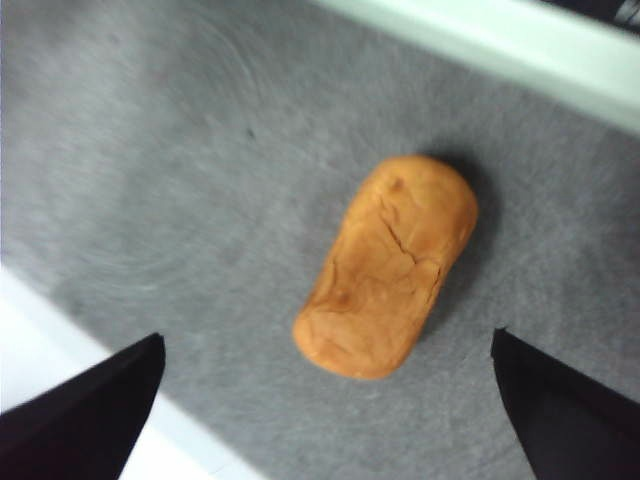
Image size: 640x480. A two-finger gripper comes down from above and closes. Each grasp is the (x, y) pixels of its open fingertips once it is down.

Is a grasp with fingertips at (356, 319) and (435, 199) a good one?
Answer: No

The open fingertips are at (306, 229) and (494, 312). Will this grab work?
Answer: Yes

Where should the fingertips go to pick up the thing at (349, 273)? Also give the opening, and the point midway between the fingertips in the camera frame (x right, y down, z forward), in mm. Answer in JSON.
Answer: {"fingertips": [[326, 232], [470, 303]], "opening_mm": 67, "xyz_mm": [28, 12, 189]}

